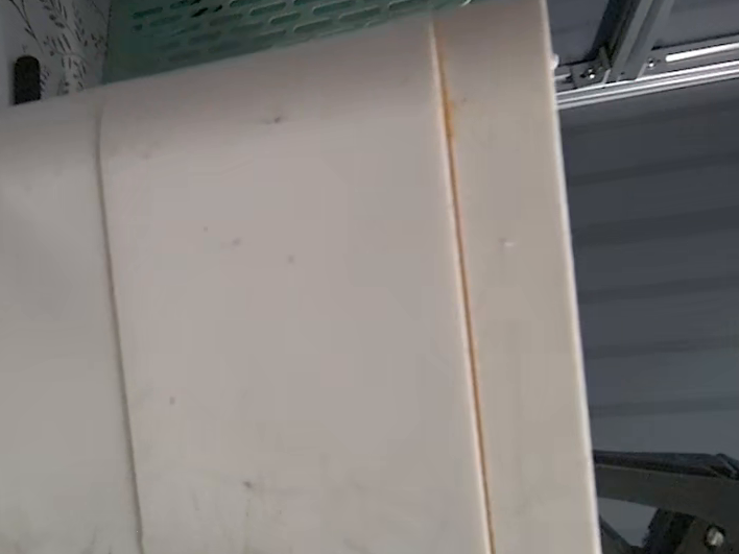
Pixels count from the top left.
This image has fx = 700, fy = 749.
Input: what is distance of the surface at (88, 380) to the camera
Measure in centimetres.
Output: About 14.9cm.
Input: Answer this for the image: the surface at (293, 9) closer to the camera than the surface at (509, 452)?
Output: No.
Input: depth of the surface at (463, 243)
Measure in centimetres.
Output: About 14.5cm.
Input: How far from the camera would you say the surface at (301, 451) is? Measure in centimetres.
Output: About 14.7cm.
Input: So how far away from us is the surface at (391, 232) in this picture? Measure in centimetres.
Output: About 14.3cm.
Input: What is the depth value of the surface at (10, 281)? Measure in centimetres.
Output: About 14.9cm.
